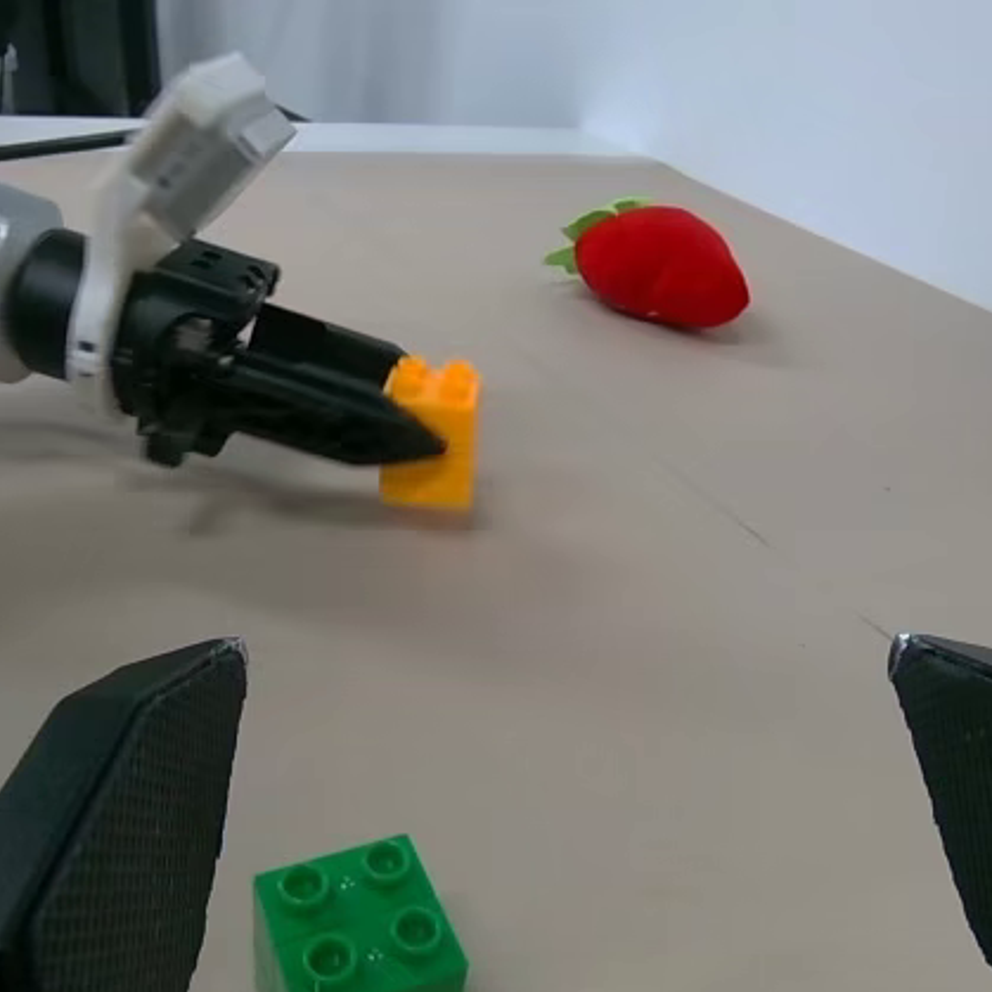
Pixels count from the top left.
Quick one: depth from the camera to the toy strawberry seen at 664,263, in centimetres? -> About 49.5 cm from the camera.
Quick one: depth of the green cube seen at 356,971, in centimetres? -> About 15.3 cm from the camera.
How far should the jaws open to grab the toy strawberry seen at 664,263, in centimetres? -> Maybe 6.4 cm.
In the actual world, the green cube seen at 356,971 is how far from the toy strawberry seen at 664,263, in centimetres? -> The distance is about 42.6 cm.
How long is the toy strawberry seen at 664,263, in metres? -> It's 0.104 m long.
